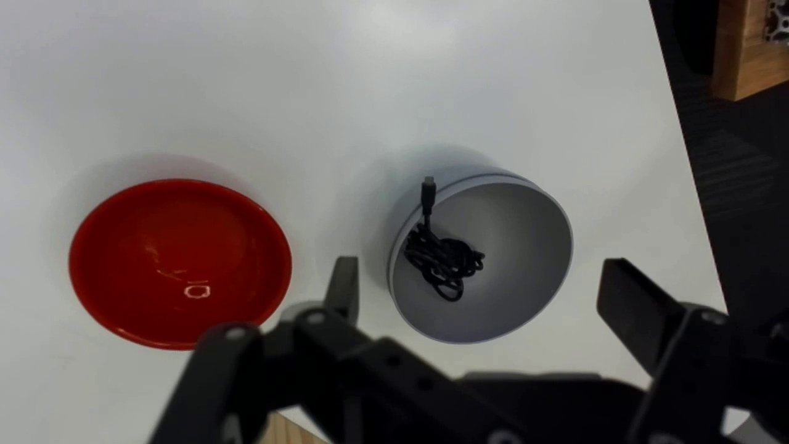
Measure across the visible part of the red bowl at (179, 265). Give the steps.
Real size ≈ 16.5 cm
Edge pixels: (78, 298), (278, 226)
Apparent size = √((278 - 78)² + (298 - 226)²) = 213 px
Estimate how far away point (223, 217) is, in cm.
40.4
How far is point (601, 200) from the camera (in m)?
0.51
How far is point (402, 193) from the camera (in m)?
0.44
